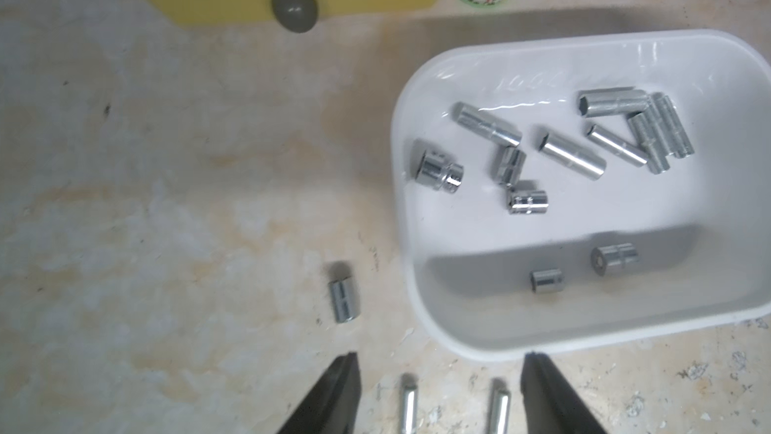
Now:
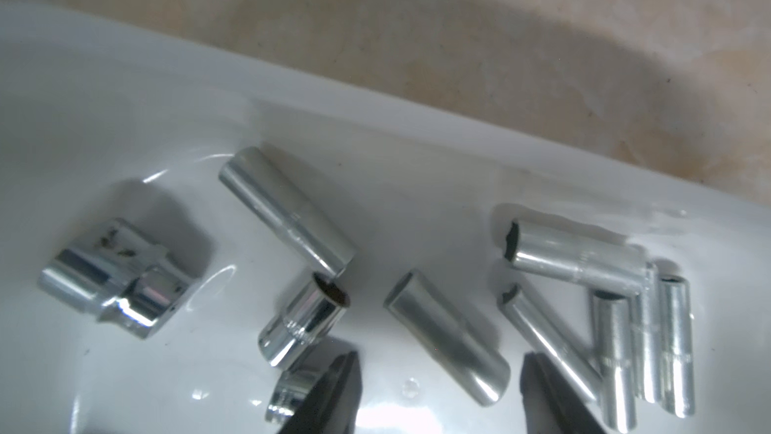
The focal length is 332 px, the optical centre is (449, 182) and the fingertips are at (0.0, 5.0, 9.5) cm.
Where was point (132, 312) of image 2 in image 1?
[452, 180]
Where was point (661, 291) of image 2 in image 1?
[656, 103]
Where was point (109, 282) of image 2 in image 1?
[442, 169]
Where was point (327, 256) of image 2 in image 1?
[512, 136]
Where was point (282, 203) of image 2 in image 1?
[486, 121]
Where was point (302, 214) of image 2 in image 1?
[496, 122]
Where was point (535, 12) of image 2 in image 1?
[553, 7]
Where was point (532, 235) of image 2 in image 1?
[592, 98]
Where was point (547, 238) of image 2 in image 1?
[598, 97]
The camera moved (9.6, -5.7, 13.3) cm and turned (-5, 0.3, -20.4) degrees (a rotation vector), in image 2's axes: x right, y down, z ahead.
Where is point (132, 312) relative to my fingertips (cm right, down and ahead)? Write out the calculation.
Same point in image 1: (452, 180)
Lens distortion: small
Without the rotation = (452, 180) rotated by (5, -0.3, 20.4) degrees = (456, 152)
Shift in x = 456 - 132 = 324 px
Pixels from centre = 456 - 449 = 7 px
Depth = (focal length * move right - pixels from centre * move ahead) / shift = (332 * 9.6 - 7 * 13.3) / 324 = (3187.2 - 93.1) / 324 = 3094.1 / 324 = 9.5 cm
Right of the camera: about -9.1 cm
Down from the camera: about 3.5 cm
From the fingertips = (right, down, depth) - fingertips = (-9.1, 3.5, 9.5) - (0.0, 5.0, 9.5) = (-9.1, -1.5, 0.0) cm
Between the fingers? no
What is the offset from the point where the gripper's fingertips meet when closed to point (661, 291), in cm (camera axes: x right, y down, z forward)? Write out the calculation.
Same point in image 1: (656, 103)
Lens distortion: small, but non-square pixels can throw off triangulation
Depth by eye: about 12.3 cm
Right of the camera: about 7.9 cm
Down from the camera: about 3.8 cm
From the fingertips = (right, down, depth) - fingertips = (7.9, 3.8, 12.3) - (0.0, 5.0, 9.5) = (7.9, -1.2, 2.8) cm
Between the fingers? no
